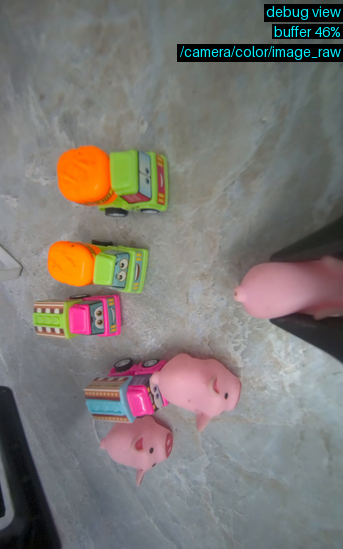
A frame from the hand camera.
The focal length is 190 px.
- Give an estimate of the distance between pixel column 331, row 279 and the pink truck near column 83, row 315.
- 12.2 cm
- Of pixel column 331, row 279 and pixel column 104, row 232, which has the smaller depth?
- pixel column 331, row 279
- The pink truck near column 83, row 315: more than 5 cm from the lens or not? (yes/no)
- yes
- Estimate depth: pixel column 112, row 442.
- 14.2 cm
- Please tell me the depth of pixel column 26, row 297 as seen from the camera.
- 18.3 cm
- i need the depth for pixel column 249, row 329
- 11.7 cm
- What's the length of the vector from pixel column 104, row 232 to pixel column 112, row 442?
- 15.4 cm
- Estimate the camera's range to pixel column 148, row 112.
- 11.5 cm
